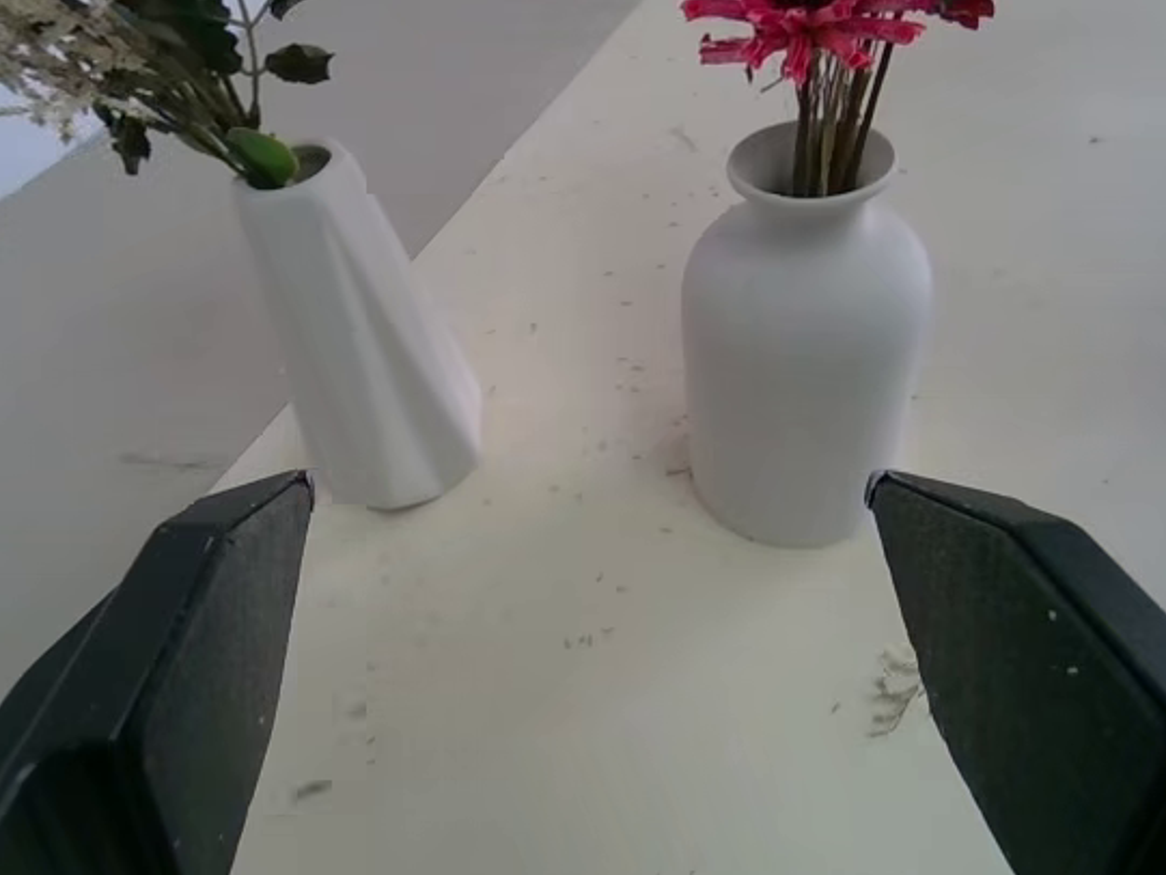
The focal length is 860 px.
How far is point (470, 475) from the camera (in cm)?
36.8
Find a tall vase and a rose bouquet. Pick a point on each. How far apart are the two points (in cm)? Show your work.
Tall vase: pixel (802, 289), depth ≈ 23.7 cm
Rose bouquet: pixel (85, 16), depth ≈ 21.9 cm
Offset in the image plane ≈ 20.4 cm
Depth offset = 23.7 - 21.9 = 1.8 cm
Total distance = √(offset in the image plane² + depth offset²) = √(20.4² + 1.8²) = 20.5 cm
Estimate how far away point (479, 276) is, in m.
0.466
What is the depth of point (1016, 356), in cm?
35.2
